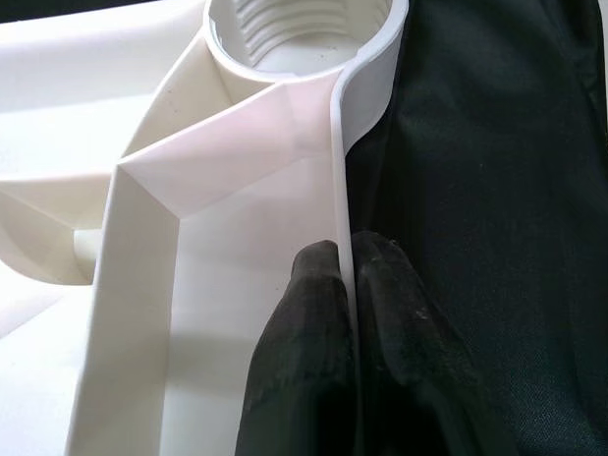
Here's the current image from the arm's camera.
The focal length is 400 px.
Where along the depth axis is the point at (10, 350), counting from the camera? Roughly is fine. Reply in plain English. Measured from the camera, the point at (10, 350) is 12 cm away.
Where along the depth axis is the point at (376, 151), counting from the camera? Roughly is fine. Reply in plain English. Measured from the camera, the point at (376, 151) is 13 cm away.
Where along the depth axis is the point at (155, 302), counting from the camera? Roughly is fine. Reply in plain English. Measured from the camera, the point at (155, 302) is 12 cm away.
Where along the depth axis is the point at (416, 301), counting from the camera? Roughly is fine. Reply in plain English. Measured from the camera, the point at (416, 301) is 6 cm away.
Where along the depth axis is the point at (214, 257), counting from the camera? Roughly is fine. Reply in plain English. Measured from the camera, the point at (214, 257) is 13 cm away.
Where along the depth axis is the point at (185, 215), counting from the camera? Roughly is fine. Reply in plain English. Measured from the camera, the point at (185, 215) is 14 cm away.
